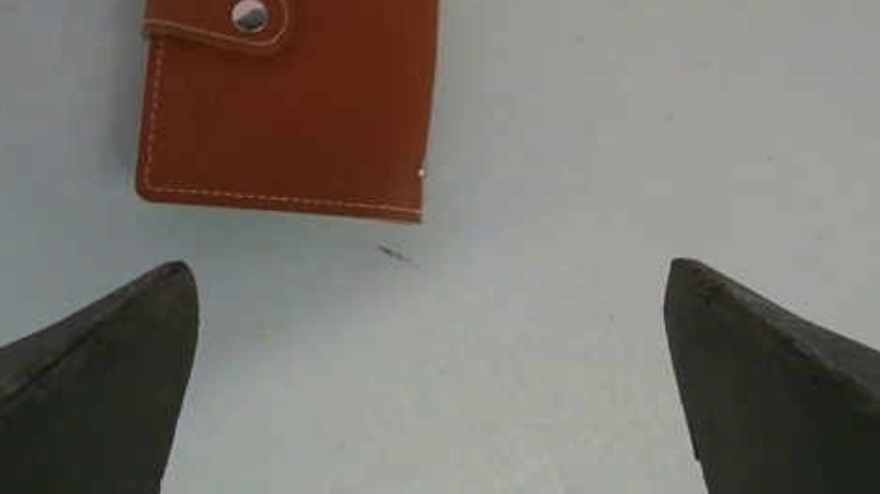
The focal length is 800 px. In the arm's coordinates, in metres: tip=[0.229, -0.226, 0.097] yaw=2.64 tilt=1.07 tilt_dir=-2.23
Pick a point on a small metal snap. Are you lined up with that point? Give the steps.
Small metal snap: at (250, 13)
Where the gripper would land if lowered vertically: (345, 294)
Error right in the picture ≈ -0.031 m
Error up in the picture ≈ 0.077 m
Picture right, in the arm's axes = (cos(yaw), sin(yaw)) = (cos(2.64), sin(2.64)) = (-0.877, 0.481)
Picture up, in the arm's axes = (-sin(yaw), cos(yaw)) = (-0.481, -0.877)
Move = error right × picture right + error up × picture up = -0.031 × (-0.877, 0.481) + 0.077 × (-0.481, -0.877) = (-0.010, -0.082) m
New position = tip + move = (0.229, -0.226) + (-0.010, -0.082) = (0.219, -0.308) m
Length of the move = √((-0.010)² + (-0.082)²) = 0.083 m
Lined up (within 0.02 m)? 0.083 ≥ 0.02, so no
